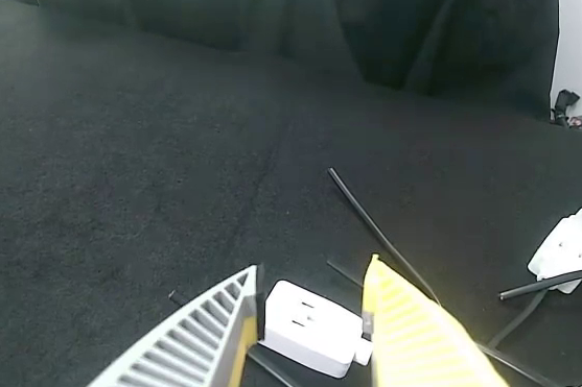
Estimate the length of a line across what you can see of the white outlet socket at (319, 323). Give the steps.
Actual size ≈ 3.3 cm
Edges: (302, 364), (330, 300)
Size in pixels = √((330 − 302)² + (364 − 300)²) = 70 px
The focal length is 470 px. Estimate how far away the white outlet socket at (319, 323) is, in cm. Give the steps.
Distance from the camera = focal length × actual size / size in pixels = 470 × 3.3 / 70 = 22.2 cm
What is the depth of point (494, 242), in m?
0.31
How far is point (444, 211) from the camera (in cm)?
32.6
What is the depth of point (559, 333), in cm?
26.6
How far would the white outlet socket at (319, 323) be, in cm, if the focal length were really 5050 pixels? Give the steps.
Distance from the camera = focal length × actual size / size in pixels = 5050 × 3.3 / 70 = 238.1 cm
